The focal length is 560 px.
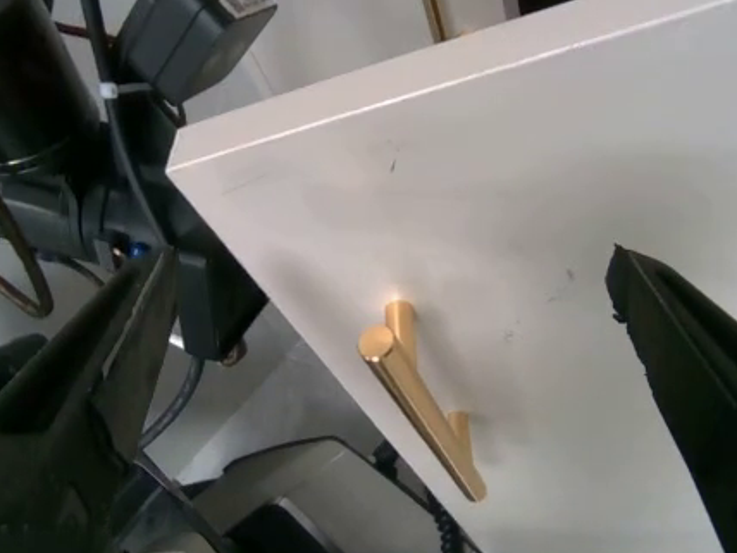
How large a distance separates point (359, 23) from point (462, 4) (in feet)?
0.432

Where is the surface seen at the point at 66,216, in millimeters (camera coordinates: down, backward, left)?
(-31, -288, 156)

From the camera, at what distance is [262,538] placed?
0.649 m

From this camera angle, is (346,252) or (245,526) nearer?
(346,252)

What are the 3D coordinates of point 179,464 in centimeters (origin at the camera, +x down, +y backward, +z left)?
(32.5, -96.7, 32.6)

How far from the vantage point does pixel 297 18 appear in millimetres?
574

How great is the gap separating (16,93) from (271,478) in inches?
22.51

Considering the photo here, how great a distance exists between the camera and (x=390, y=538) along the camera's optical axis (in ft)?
2.246

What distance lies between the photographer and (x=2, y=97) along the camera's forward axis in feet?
0.827

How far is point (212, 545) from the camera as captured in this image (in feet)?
1.694

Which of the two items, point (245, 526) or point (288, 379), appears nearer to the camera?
point (245, 526)

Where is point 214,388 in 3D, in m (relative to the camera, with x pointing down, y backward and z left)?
(0.195, -0.976, 0.268)

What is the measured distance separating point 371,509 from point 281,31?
0.577 meters

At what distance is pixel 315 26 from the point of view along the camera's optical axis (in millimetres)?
562

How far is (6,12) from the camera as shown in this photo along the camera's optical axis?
0.237 meters

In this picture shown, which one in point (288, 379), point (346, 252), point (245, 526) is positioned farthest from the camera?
point (288, 379)

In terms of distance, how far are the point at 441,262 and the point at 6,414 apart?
0.125m

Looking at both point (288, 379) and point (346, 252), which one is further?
point (288, 379)

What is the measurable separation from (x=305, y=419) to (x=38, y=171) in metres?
0.748

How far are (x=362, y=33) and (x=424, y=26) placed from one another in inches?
3.29

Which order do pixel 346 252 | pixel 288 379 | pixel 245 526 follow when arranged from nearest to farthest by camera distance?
pixel 346 252 → pixel 245 526 → pixel 288 379

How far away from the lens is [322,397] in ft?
3.198

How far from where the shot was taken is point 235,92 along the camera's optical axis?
0.734 metres
